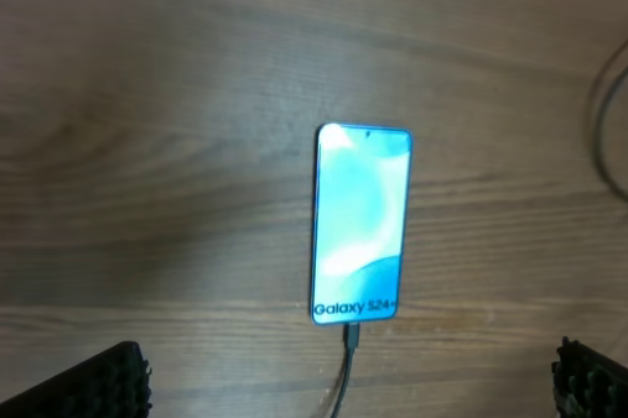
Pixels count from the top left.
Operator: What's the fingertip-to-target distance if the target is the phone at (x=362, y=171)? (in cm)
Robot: 22.3
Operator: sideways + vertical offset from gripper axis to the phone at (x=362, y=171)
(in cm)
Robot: right: 1.7; down: 2.7
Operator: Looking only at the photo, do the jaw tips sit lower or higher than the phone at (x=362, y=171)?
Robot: lower
